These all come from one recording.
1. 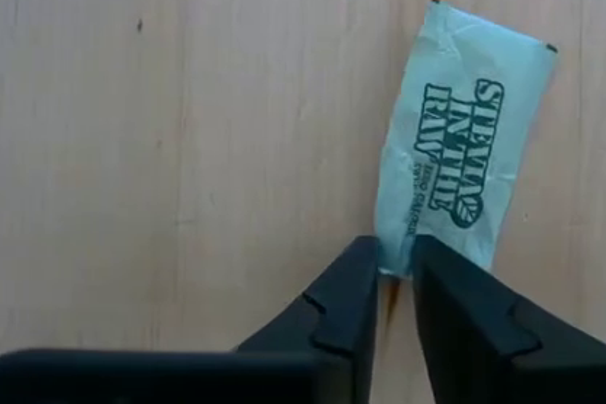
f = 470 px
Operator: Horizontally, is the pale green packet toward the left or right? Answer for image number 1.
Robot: right
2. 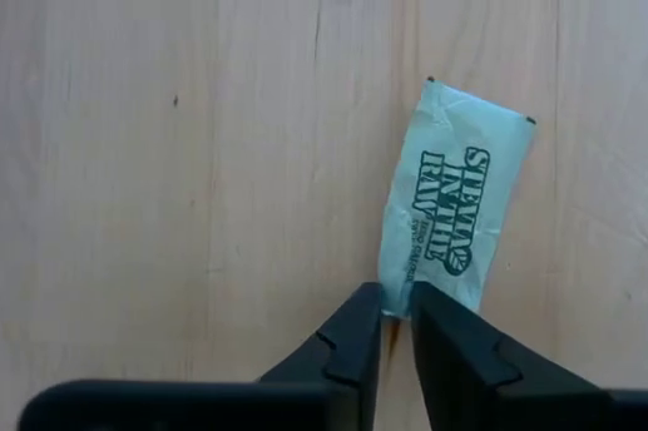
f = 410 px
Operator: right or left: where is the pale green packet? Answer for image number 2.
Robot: right
